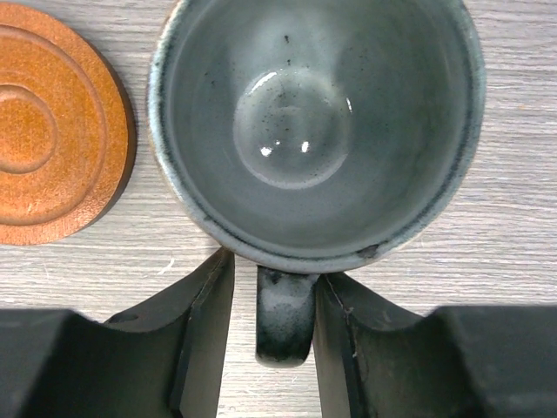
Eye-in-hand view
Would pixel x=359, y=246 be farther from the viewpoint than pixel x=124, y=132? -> No.
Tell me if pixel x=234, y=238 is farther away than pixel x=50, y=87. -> No.
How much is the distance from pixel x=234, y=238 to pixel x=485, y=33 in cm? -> 16.7 centimetres.
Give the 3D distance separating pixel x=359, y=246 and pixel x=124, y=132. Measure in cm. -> 12.8 centimetres.
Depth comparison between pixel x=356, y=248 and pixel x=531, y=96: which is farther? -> Pixel x=531, y=96.
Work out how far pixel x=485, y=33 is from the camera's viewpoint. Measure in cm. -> 16.4 centimetres.
